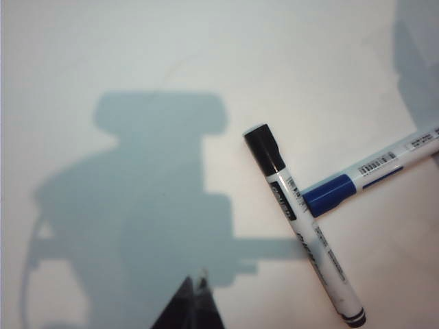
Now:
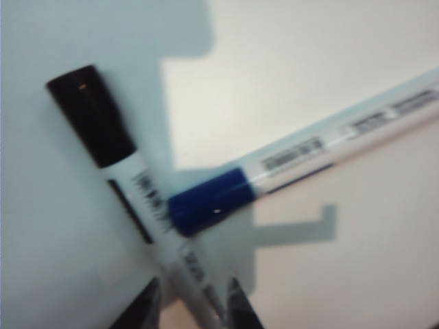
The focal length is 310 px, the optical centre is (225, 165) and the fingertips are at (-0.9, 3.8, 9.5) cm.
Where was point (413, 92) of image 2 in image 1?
out of view
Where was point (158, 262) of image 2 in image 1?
[299, 231]
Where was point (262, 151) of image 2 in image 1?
[356, 164]
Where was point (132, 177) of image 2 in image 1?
[285, 180]
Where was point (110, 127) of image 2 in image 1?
[273, 154]
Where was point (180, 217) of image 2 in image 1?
[312, 203]
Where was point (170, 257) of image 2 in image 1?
[306, 228]
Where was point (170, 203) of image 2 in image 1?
[304, 197]
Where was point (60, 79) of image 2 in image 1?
[251, 132]
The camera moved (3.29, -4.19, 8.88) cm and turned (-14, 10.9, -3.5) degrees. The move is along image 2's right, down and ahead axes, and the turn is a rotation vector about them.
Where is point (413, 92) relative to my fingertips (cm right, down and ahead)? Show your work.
Match in image 1: out of view, so can't triangulate
Estimated depth: about 11.9 cm
Right of the camera = (x - centre x) * depth / focal length = (413 - 225) * 11.9 / 310 = 7.2 cm
Down from the camera = (y - centre y) * depth / focal length = (92 - 165) * 11.9 / 310 = -2.8 cm
Offset = (right, down, depth) - fingertips = (7.2, -2.8, 11.9) - (-0.9, 3.8, 9.5) = (8.1, -6.6, 2.4) cm
Between the fingers? no
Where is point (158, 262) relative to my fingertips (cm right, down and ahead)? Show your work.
Match in image 1: (299, 231)
Lens distortion: small
Without the rotation = (299, 231) rotated by (14, -10.9, 3.5) degrees = (236, 156)
Parallax in y = 156 - 262 = -106 px
Pixels from centre = 156 - 165 = -9 px
Depth = (focal length * move down - pixels from centre * move ahead) / parallax = (310 * (-4.19) - (-9) * 8.88) / (-106) = (-1298.9 - (-79.92)) / (-106) = -1218.98 / (-106) = 11.5 cm
Right of the camera = (x - centre x) * depth / focal length = (158 - 225) * 11.5 / 310 = -2.5 cm
Down from the camera = (y - centre y) * depth / focal length = (262 - 165) * 11.5 / 310 = 3.6 cm
Offset = (right, down, depth) - fingertips = (-2.5, 3.6, 11.5) - (-0.9, 3.8, 9.5) = (-1.6, -0.2, 2.0) cm
Between the fingers? no
